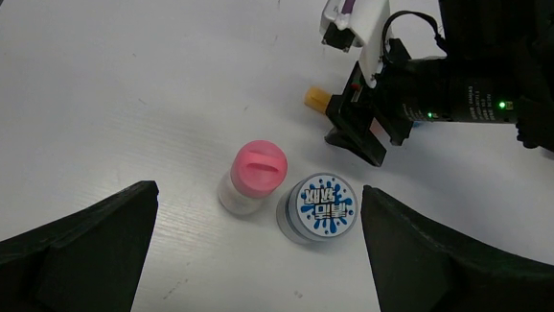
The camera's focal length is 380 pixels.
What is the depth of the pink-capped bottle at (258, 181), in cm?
29.3
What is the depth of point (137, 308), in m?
0.351
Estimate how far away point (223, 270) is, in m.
0.379
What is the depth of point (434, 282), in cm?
8.1
